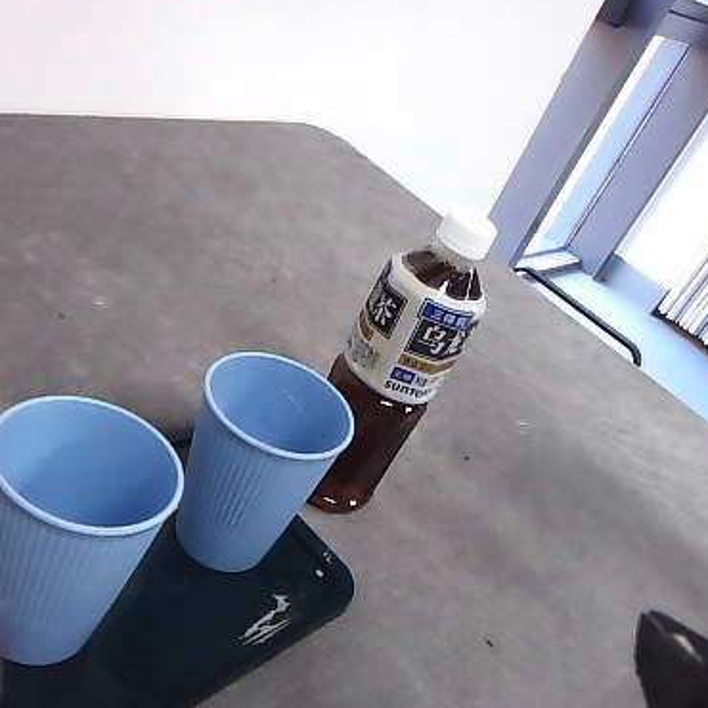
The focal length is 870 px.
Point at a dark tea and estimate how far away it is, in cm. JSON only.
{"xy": [406, 379], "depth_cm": 51.9}
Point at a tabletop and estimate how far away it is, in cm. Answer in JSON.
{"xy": [77, 243], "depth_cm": 71.7}
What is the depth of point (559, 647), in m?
0.58
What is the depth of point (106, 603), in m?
0.40
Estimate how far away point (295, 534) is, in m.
0.55
